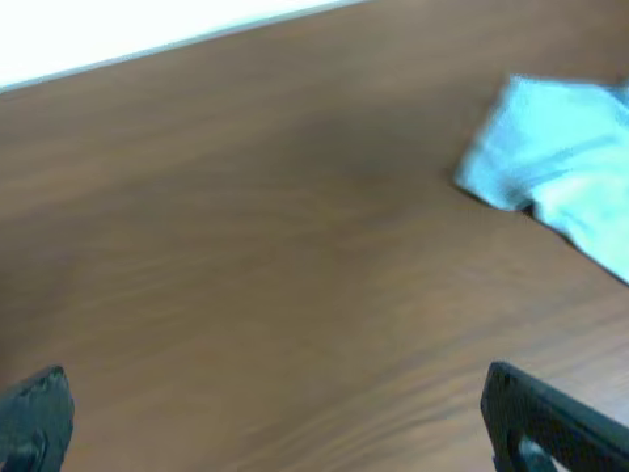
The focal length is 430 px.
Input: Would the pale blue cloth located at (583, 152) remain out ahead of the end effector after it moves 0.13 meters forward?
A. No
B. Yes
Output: B. Yes
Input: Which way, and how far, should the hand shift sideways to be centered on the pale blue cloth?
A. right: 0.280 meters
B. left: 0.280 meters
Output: A. right: 0.280 meters
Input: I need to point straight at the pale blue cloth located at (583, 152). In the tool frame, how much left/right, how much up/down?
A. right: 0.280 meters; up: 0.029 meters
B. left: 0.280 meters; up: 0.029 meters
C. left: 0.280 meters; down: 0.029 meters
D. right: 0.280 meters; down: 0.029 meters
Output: D. right: 0.280 meters; down: 0.029 meters
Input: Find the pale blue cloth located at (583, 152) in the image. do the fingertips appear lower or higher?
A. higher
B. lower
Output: B. lower
